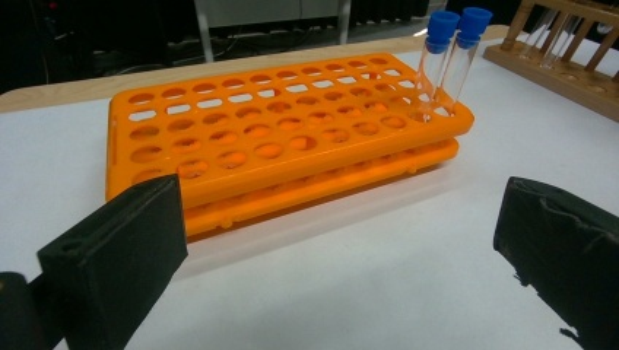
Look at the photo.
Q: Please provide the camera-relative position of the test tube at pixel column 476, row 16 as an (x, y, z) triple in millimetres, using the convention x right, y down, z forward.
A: (97, -93, 183)
